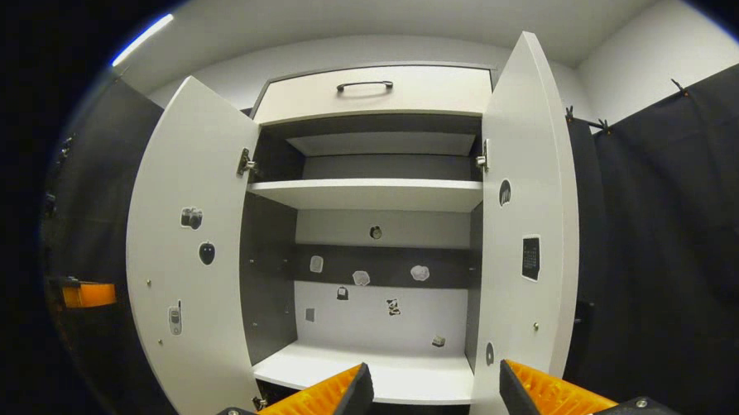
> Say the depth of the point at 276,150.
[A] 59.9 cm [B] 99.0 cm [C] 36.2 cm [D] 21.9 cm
A
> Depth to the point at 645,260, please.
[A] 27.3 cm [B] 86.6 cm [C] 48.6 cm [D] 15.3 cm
C
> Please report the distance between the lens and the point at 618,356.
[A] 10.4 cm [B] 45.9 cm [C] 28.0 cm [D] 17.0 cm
B
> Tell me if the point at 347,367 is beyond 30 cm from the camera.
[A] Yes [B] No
A
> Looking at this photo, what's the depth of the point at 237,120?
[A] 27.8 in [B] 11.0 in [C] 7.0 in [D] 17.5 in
D
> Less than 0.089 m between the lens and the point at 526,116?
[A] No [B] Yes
A
